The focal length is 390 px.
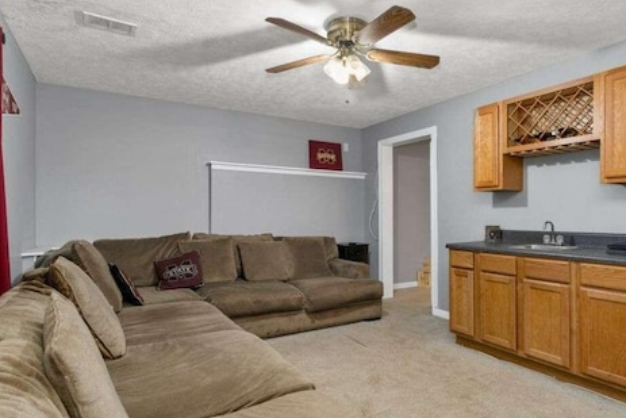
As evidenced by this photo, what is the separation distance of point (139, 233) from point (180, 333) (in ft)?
8.25

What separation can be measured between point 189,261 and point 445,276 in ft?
9.13

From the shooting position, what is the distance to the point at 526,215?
3.59 m

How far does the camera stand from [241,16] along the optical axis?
2634 millimetres

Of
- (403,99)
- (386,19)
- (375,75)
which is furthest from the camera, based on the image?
(403,99)

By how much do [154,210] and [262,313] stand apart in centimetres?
186

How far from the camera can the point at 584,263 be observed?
251 centimetres

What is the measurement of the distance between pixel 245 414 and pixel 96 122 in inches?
156

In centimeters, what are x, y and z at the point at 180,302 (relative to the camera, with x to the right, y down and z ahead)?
(-106, 76, 322)

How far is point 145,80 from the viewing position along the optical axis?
3976 millimetres

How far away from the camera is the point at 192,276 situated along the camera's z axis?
3.85m

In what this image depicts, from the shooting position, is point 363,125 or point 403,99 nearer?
point 403,99

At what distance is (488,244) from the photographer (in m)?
3.54

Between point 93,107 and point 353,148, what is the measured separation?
10.9 ft

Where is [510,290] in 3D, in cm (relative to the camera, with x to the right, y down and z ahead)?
(158, 65, 301)

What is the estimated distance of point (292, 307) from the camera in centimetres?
380

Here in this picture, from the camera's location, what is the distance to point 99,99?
4363 mm

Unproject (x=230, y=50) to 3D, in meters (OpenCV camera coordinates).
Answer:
(-0.65, -1.26, 3.19)

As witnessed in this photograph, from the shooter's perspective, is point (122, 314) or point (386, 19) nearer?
point (386, 19)

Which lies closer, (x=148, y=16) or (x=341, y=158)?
(x=148, y=16)

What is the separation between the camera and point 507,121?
3.50 meters

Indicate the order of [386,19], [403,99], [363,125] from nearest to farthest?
[386,19], [403,99], [363,125]

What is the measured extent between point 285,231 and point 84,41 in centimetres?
300
